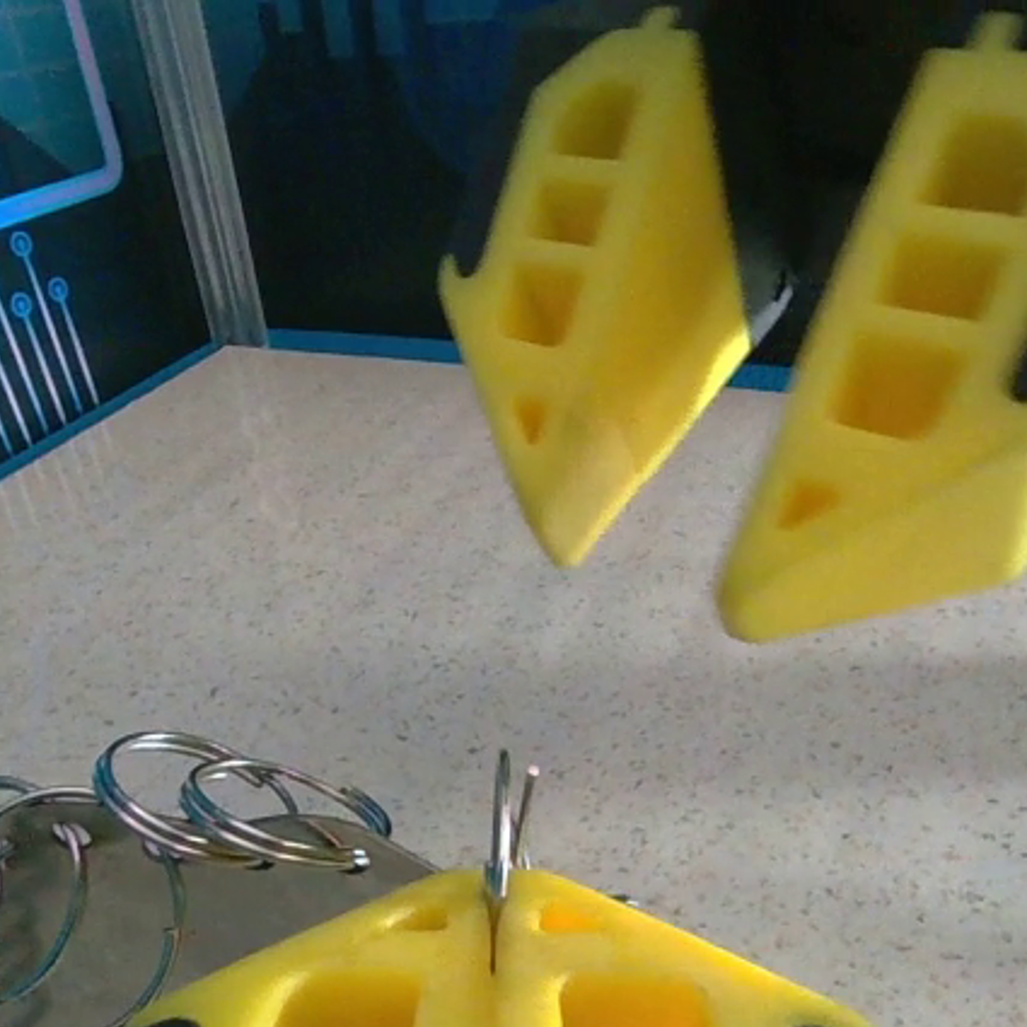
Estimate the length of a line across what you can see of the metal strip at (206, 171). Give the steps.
Real size ~ 5.1 cm
Edges: (175, 178), (234, 165)
Size in the image = sqrt((234 - 175)**2 + (178 - 165)**2) = 60 px
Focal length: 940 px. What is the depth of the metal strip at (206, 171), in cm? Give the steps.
Depth = focal length * real size / size in the image = 940 * 5.1 / 60 = 79.9 cm
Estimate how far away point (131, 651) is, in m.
0.461
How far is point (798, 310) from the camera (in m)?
0.678
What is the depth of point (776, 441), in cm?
10.0
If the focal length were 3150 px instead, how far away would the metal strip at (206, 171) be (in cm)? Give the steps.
Depth = focal length * real size / size in the image = 3150 * 5.1 / 60 = 267.7 cm
